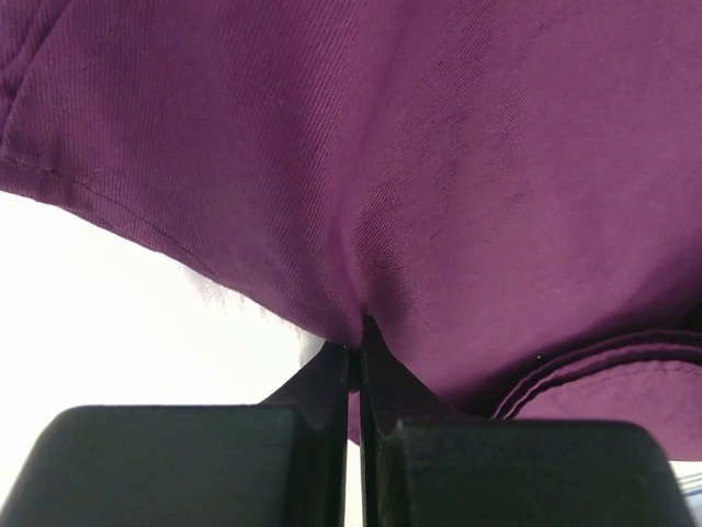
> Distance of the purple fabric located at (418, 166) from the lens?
roughly 11.3 cm
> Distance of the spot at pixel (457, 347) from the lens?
roughly 16.6 cm
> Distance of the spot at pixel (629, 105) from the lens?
roughly 11.3 cm
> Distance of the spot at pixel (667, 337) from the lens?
roughly 17.4 cm
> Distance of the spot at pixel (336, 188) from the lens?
roughly 10.7 cm
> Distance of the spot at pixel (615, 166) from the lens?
roughly 12.5 cm
